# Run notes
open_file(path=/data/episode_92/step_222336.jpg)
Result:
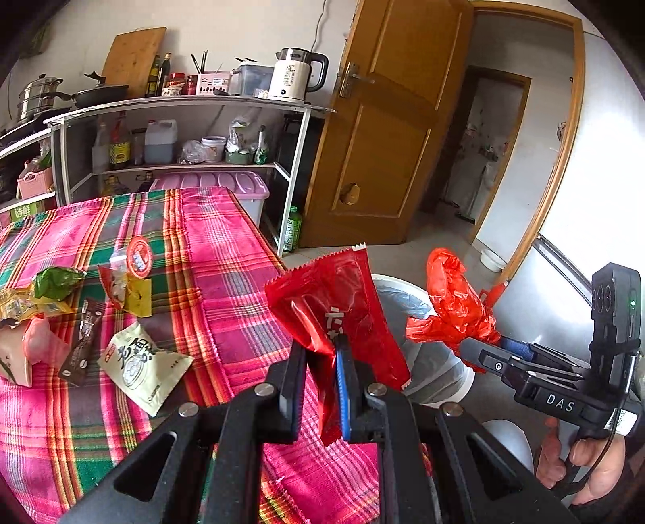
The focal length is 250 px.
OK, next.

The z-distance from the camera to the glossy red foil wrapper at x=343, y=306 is 12 cm.
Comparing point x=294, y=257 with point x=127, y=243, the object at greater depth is point x=294, y=257.
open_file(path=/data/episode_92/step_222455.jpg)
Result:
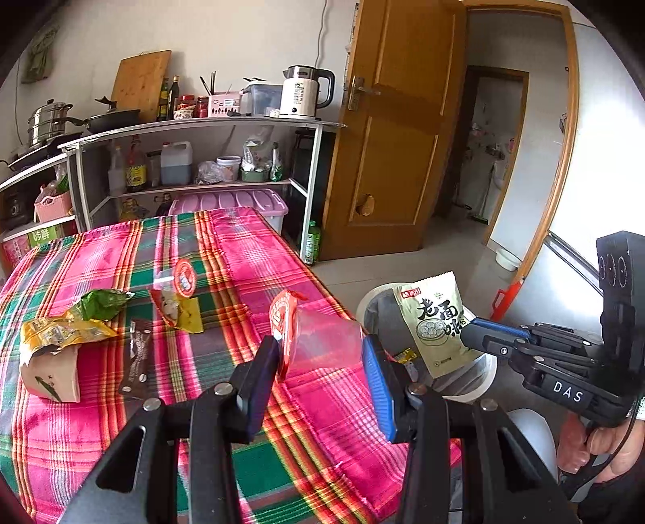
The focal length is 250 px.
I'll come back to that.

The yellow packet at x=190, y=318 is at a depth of 24 cm.
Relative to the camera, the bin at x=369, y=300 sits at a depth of 37 cm.
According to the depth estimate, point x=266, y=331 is 24 cm from the camera.
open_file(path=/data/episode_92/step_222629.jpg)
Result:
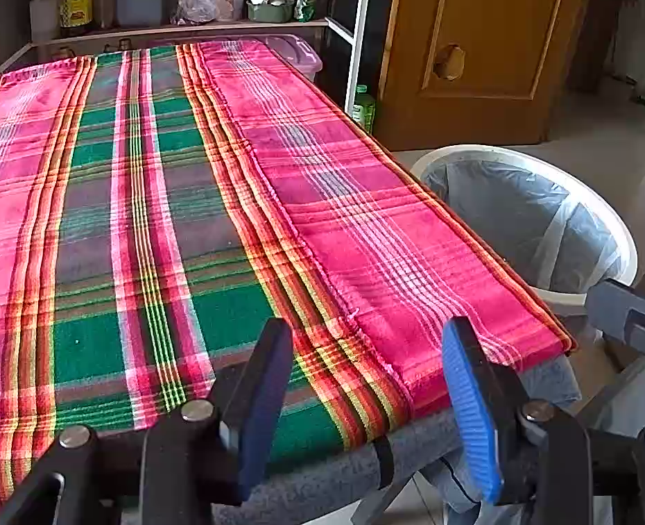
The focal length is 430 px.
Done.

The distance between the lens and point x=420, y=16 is 107 cm.
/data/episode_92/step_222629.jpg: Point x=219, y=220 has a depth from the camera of 25 cm.
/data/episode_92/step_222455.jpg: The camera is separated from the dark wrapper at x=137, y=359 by 17 cm.
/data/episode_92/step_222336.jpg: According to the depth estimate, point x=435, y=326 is 17 cm from the camera.
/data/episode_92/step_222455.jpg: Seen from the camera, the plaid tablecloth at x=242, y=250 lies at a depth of 37 cm.
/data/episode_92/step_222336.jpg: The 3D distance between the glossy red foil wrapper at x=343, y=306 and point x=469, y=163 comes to 356 cm.
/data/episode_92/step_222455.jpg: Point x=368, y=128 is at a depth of 100 cm.
